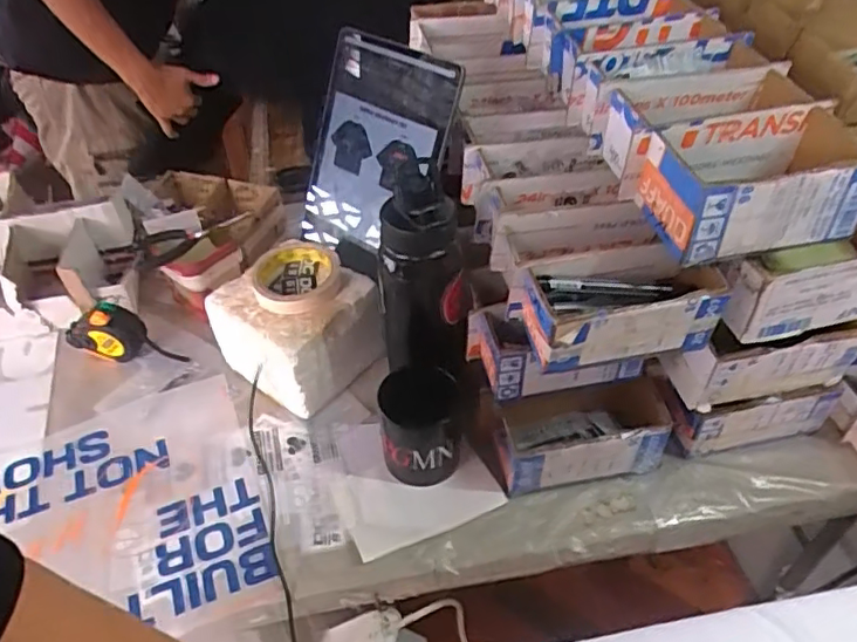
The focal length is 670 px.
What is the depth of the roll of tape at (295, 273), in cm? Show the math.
Endpoints: (250, 277), (340, 277)
True span ≈ 9.8 cm
Span in pixels = 340 - 250 = 90 px
Distance = focal length * true span / span in pixels = 670 * 9.8 / 90 = 73.0 cm
